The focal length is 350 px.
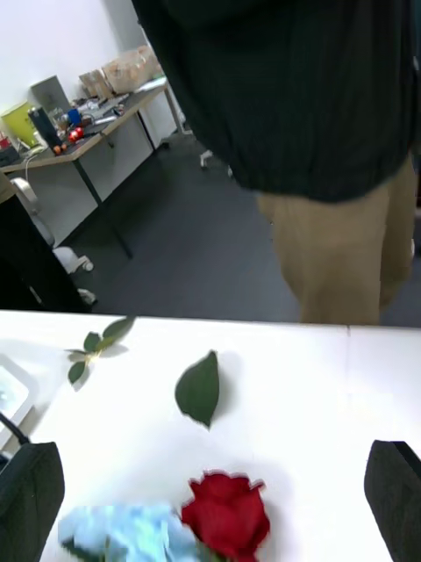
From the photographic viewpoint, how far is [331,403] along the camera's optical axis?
408 millimetres

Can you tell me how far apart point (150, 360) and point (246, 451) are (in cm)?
21.7

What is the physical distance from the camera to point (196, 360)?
522 mm

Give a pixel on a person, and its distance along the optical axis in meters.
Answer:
[341, 238], 0.519 meters

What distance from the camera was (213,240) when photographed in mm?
2081

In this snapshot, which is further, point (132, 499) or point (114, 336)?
point (114, 336)

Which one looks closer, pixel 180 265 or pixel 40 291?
pixel 40 291

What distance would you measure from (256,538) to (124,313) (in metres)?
1.601

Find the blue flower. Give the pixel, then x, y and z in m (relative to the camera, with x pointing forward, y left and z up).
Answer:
(123, 531), at (0.298, 0.072, -0.218)

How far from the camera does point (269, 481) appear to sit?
1.210ft

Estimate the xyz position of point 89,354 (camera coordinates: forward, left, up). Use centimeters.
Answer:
(60.1, 20.3, -12.6)

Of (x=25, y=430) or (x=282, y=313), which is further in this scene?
(x=282, y=313)

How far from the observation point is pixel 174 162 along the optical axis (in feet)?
10.510

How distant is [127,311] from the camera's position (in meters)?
1.850

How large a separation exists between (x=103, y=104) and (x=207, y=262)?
1.460 meters

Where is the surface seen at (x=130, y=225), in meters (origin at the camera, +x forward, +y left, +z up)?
(2.565, 0.564, 0.423)

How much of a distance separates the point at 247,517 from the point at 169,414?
0.186m

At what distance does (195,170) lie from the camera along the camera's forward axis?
292.4 centimetres

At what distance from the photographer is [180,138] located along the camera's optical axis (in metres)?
3.530
